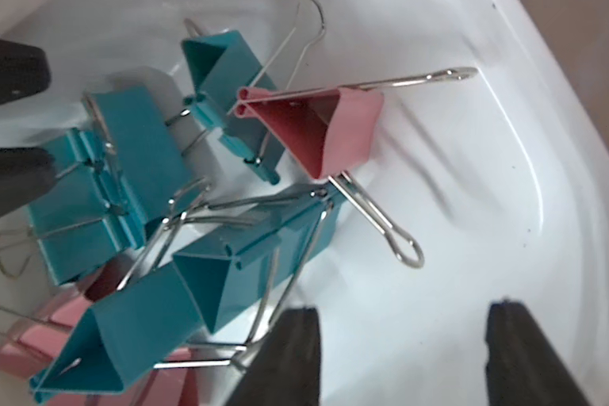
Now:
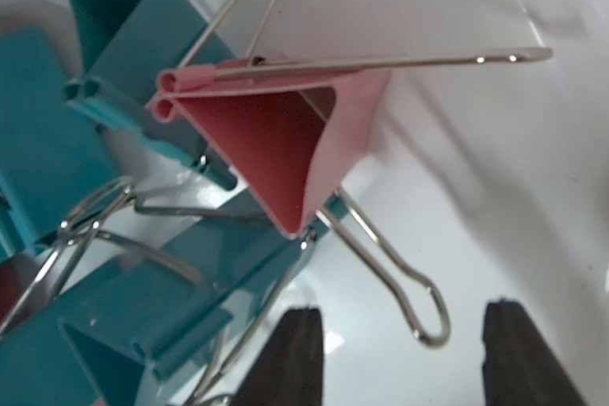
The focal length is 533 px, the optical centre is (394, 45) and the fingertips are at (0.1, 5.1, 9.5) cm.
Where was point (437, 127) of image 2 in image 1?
[416, 135]
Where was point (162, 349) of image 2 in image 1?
[242, 250]
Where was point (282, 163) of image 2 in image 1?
[311, 138]
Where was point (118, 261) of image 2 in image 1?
[202, 231]
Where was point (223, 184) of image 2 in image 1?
[270, 180]
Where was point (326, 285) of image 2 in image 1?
[342, 257]
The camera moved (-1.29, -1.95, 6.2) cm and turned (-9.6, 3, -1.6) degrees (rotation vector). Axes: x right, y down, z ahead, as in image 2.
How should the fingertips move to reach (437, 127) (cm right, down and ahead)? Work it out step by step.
In image 1: (416, 135)
Lens distortion: small
Corrected for the turn = (416, 135) rotated by (9.6, -3, 1.6) degrees = (387, 45)
Shift in y = 45 - 127 = -82 px
Pixels from centre = 45 - 45 = 0 px
Depth = (focal length * move down - pixels from centre * move ahead) / shift = (533 * (-1.95) - 0 * 6.2) / (-82) = (-1039.35 - 0) / (-82) = -1039.35 / (-82) = 12.7 cm
Right of the camera ≈ 1.0 cm
Down from the camera ≈ 1.8 cm
Offset = (right, down, depth) - fingertips = (1.0, 1.8, 12.7) - (0.1, 5.1, 9.5) = (0.9, -3.3, 3.2) cm
Would the fingertips close on that exact spot? no
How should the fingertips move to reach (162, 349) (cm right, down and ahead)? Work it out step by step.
In image 1: (242, 250)
Lens distortion: small
Corrected for the turn = (242, 250) rotated by (9.6, -3, 1.6) degrees = (215, 151)
Shift in y = 151 - 349 = -198 px
Pixels from centre = 151 - 45 = 106 px
Depth = (focal length * move down - pixels from centre * move ahead) / shift = (533 * (-1.95) - 106 * 6.2) / (-198) = (-1039.35 - 657.2) / (-198) = -1696.55 / (-198) = 8.6 cm
Right of the camera ≈ -3.8 cm
Down from the camera ≈ 4.6 cm
Offset = (right, down, depth) - fingertips = (-3.8, 4.6, 8.6) - (0.1, 5.1, 9.5) = (-3.9, -0.5, -0.9) cm
Would the fingertips close on that exact spot? maybe
